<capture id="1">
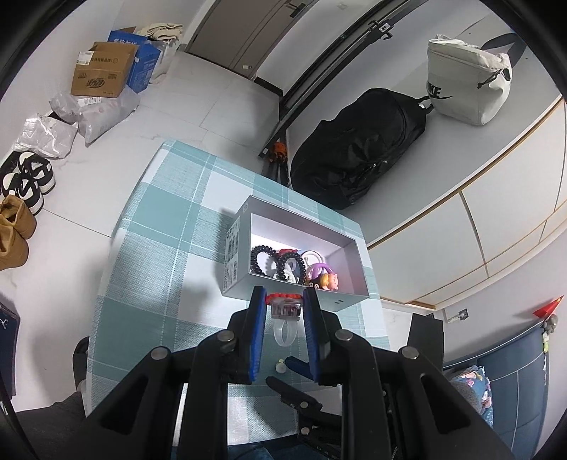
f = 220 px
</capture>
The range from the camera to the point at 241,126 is 124.4 centimetres.
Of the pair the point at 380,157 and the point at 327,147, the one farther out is the point at 327,147.
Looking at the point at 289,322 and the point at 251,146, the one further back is the point at 251,146.
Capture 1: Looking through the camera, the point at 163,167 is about 24.9 centimetres away.
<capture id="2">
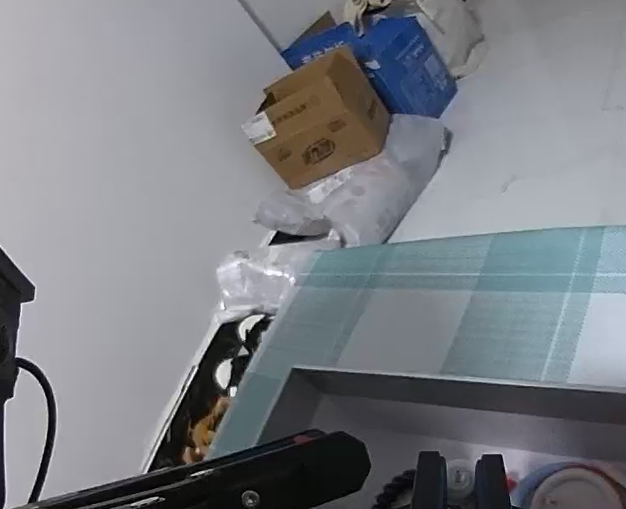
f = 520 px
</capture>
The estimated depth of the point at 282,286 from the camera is 111.0 centimetres.
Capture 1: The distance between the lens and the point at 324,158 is 56.8 centimetres.
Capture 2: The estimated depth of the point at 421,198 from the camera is 114.4 centimetres.
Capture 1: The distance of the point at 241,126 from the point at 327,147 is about 91.2 centimetres.
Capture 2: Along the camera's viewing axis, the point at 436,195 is 111.6 centimetres out.
